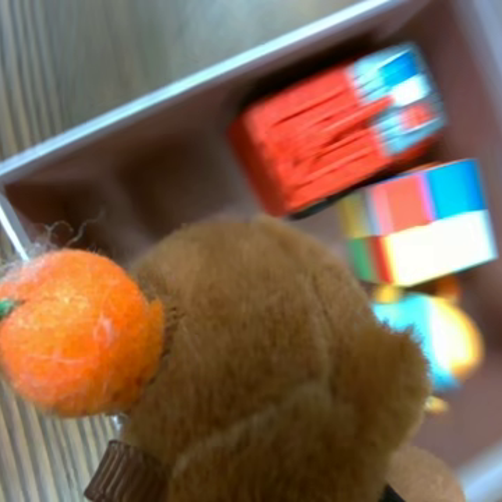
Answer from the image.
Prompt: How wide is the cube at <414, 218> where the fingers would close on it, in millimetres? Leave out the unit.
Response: 66

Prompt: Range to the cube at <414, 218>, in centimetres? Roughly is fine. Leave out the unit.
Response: 21

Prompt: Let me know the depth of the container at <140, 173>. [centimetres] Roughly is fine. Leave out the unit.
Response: 23

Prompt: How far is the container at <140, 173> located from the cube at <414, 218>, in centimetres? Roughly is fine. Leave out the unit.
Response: 14

